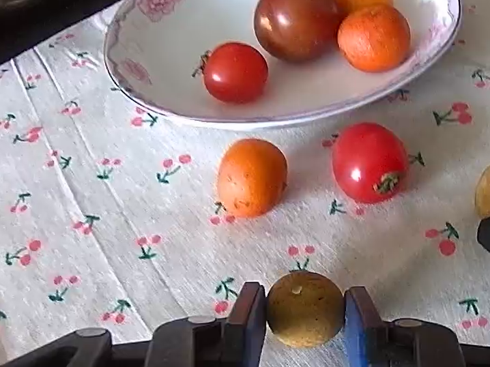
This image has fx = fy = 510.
> If you guide a person facing the camera toward the white flowered bowl located at <166, 13> by clock directions, with 12 straight ahead, is it closer to 3 o'clock or 9 o'clock?
3 o'clock
> If the white flowered bowl located at <166, 13> were pushed a little toward the right edge of the frame, would it get farther from the centre?
no
> Would an on-camera flash light the dark tomato located at <297, 21> less strongly than the small brown-yellow fruit located at <306, 310>?
yes
> If the picture were flipped upside down, would the red tomato located at <235, 72> be below the small brown-yellow fruit located at <306, 310>?
yes
